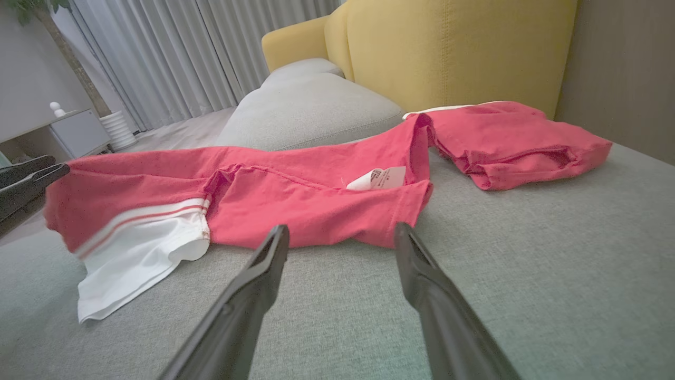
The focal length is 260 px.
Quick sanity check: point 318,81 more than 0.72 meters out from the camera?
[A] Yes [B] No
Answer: A
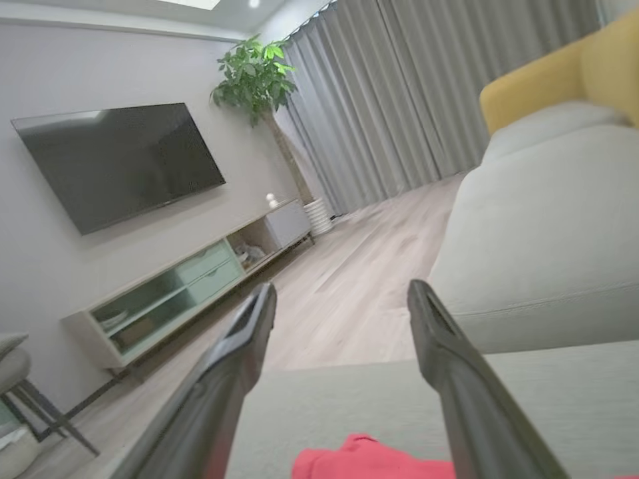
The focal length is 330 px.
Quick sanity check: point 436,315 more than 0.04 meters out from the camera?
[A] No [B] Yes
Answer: B
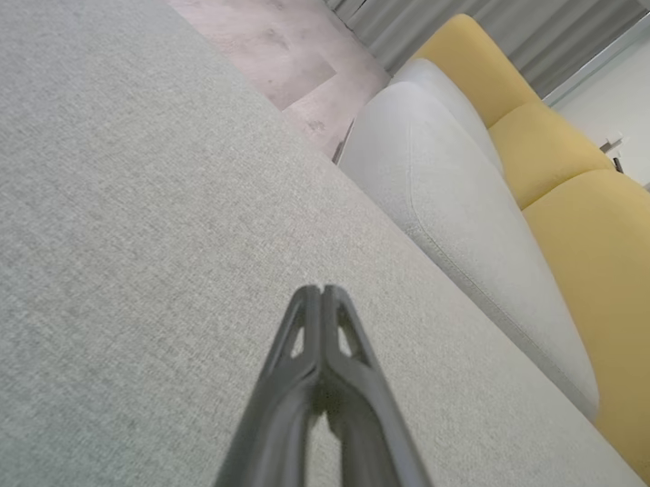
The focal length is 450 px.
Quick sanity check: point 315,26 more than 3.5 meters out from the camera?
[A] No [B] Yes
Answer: A
